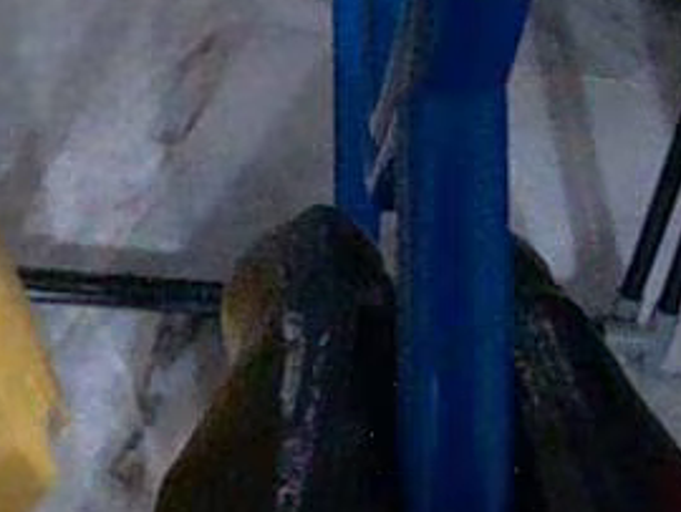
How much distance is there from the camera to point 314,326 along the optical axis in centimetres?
7.1

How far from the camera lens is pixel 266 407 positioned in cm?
6.5

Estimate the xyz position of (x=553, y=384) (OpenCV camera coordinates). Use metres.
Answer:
(0.014, 0.008, 0.067)

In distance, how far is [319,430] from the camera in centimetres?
6.3

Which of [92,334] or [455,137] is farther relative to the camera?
[92,334]

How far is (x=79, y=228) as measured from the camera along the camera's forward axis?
0.869 metres

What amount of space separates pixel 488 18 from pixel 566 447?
2.6cm

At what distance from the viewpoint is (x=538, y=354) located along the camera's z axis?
7.0 cm

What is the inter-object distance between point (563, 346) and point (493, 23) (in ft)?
0.079

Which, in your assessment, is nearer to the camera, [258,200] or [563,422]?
[563,422]

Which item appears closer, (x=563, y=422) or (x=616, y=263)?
(x=563, y=422)

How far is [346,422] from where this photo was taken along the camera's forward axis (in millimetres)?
64

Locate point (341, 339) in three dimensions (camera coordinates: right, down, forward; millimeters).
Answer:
(0, 6, 70)

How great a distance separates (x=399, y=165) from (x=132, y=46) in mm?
943

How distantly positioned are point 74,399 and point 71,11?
39.8 cm

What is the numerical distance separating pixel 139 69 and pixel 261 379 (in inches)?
36.30

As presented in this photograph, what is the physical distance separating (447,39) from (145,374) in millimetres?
786

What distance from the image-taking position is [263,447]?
0.062 meters

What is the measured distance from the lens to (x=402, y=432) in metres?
0.063

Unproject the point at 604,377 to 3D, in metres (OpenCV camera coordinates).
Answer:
(0.018, 0.008, 0.069)

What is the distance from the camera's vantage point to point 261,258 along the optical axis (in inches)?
3.55
